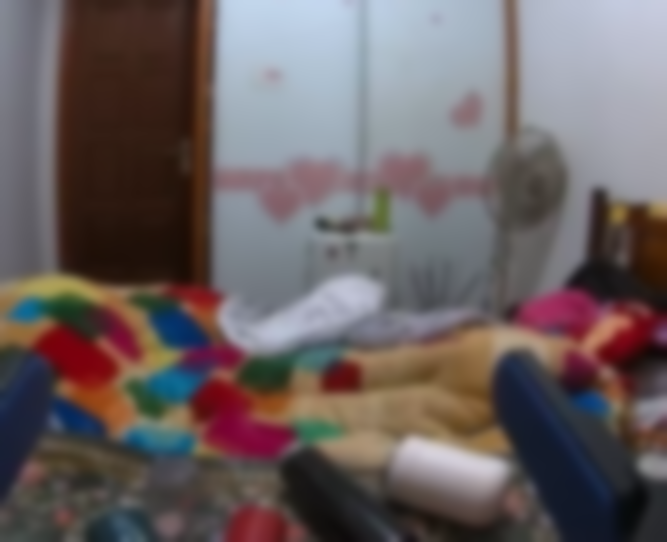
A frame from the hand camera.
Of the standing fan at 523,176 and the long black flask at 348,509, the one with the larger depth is the standing fan.
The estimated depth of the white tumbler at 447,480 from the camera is 0.5 m.
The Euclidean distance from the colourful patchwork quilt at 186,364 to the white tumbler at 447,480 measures 0.7 m.
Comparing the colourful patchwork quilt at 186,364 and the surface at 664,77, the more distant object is the surface at 664,77.
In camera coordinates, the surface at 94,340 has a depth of 1.0 m.
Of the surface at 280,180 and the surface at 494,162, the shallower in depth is the surface at 494,162.
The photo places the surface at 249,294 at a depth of 2.4 m.
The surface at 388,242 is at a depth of 2.1 m.
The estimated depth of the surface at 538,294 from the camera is 2.3 m.
